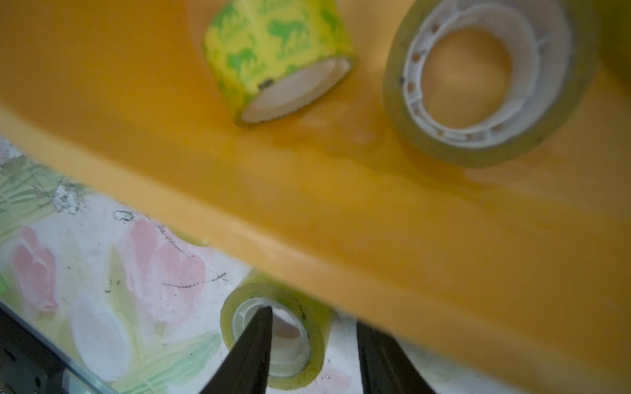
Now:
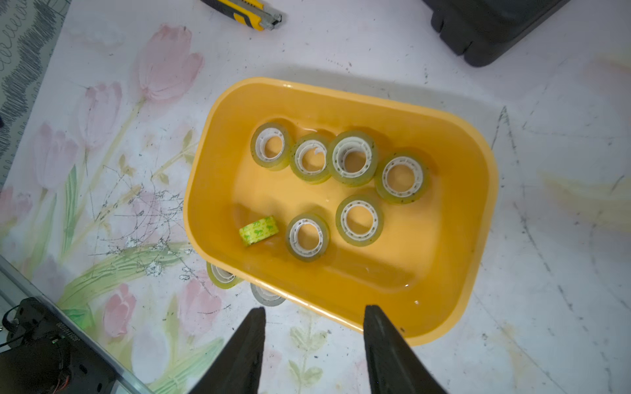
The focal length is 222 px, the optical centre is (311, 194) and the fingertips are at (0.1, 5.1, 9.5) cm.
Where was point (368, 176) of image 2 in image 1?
out of view
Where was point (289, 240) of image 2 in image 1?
[401, 88]
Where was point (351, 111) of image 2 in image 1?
out of view
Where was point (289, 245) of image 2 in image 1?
[397, 108]
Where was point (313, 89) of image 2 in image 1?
out of view
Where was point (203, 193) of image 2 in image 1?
out of view
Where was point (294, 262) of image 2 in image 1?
[410, 172]
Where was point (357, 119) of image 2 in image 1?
out of view
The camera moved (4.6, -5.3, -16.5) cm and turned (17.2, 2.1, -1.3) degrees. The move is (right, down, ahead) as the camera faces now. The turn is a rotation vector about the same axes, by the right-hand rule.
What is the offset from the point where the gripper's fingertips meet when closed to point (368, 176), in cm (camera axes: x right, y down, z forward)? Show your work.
Match in image 1: out of view, so can't triangulate
Depth ≈ 21.7 cm
Right of the camera ≈ 5.5 cm
Down from the camera ≈ -1.6 cm
From the fingertips = (right, down, depth) − fingertips = (5.5, -1.6, 21.7) − (0.1, 5.1, 9.5) = (5.4, -6.7, 12.2) cm
Between the fingers? no
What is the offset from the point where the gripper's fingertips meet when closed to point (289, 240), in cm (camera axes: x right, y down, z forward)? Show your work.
Match in image 1: (401, 88)
Lens distortion: small
Corrected for the turn = (401, 88) rotated by (-17.2, -2.1, 1.3) degrees = (386, 164)
Parallax in x = 386 − 289 = 97 px
Pixels from centre = 386 − 311 = 75 px
Depth = (focal length × move right − pixels from centre × move ahead) / parallax = (222 × 4.6 − 75 × (-16.5)) / 97 = (1021.2 − (-1237.5)) / 97 = 2258.7 / 97 = 23.3 cm
Right of the camera ≈ -2.4 cm
Down from the camera ≈ 4.5 cm
From the fingertips = (right, down, depth) − fingertips = (-2.4, 4.5, 23.3) − (0.1, 5.1, 9.5) = (-2.5, -0.6, 13.8) cm
Between the fingers? no
